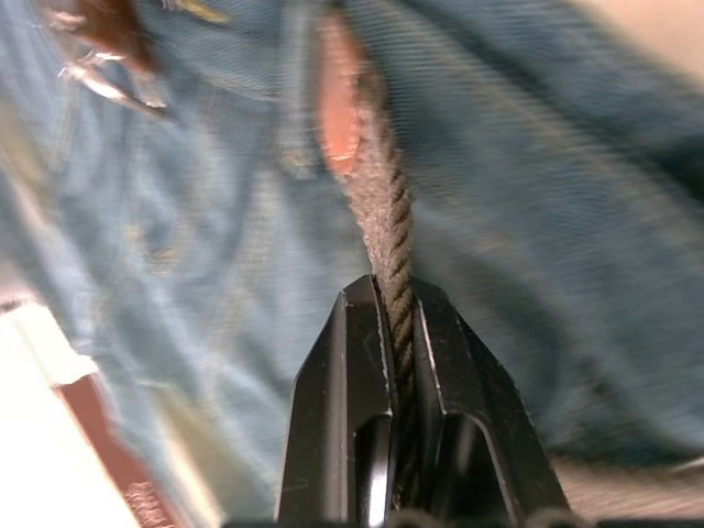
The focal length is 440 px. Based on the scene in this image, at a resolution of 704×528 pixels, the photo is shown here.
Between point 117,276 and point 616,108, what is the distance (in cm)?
26.3

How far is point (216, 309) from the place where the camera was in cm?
20.1

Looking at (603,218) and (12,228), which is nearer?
(603,218)

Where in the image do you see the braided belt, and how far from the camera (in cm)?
[384, 210], 8.2 cm

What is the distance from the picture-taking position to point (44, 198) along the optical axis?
28.7 centimetres

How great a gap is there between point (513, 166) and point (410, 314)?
41mm

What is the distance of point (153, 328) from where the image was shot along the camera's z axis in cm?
25.7

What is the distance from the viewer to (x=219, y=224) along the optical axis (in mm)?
172

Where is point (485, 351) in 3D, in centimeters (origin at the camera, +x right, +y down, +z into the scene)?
(2.1, 1.4, 7.0)

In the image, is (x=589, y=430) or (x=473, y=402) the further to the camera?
(x=589, y=430)

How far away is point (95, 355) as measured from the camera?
0.312 meters

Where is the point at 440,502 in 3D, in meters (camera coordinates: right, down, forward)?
(0.013, 0.036, 0.064)

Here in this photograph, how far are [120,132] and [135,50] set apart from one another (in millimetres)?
67

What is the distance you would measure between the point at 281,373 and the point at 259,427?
0.050 metres

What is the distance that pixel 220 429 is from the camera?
0.817 feet

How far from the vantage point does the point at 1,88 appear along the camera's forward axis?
0.270 metres

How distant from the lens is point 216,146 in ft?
0.510
